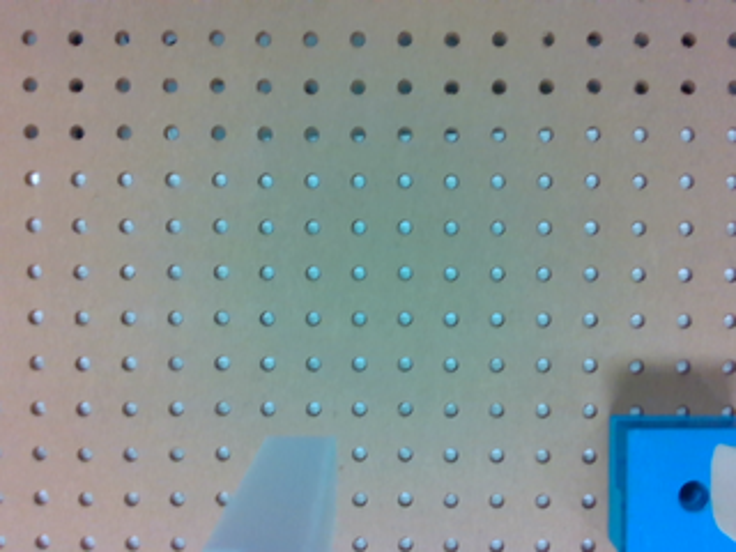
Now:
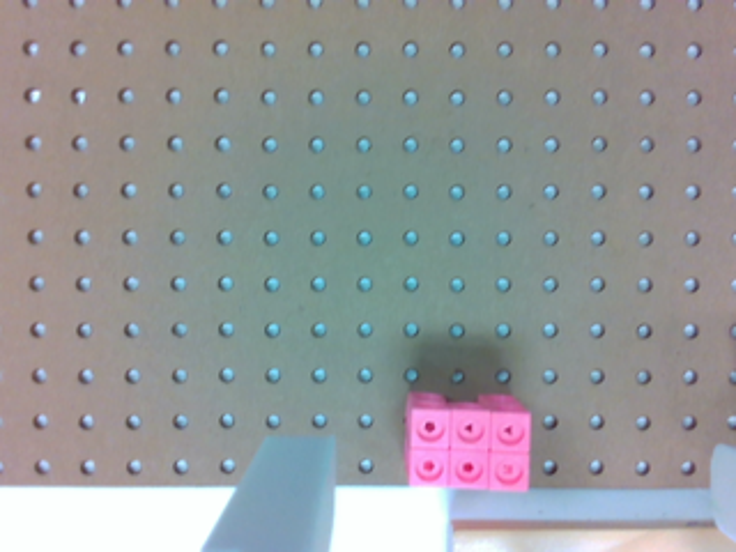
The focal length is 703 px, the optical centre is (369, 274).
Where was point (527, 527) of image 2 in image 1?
out of view
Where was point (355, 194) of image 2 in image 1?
[168, 457]
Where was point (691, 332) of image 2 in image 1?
out of view
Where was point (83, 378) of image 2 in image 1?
out of view
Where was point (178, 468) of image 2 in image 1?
out of view
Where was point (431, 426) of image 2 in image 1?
out of view
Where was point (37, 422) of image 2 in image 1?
out of view
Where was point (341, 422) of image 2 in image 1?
out of view
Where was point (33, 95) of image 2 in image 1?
out of view
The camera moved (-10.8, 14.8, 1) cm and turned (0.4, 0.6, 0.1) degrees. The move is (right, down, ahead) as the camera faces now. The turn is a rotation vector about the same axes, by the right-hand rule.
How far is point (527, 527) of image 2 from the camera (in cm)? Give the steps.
Match in image 1: out of view, so can't triangulate
Estimated depth ~ 38.3 cm
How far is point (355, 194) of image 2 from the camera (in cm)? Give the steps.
Match in image 1: (168, 457)
Lens distortion: small
With the camera's turn undone = (168, 457) rotated by (-0.4, -0.6, -0.1) degrees = (160, 463)
Shift in y = 463 - 194 = 269 px
Pixels from centre = 463 - 274 = 189 px
Depth = (focal length * move down - pixels from centre * move ahead) / shift = (703 * 14.8 - 189 * 1) / 269 = (10404.4 - 189) / 269 = 10215.4 / 269 = 38.0 cm
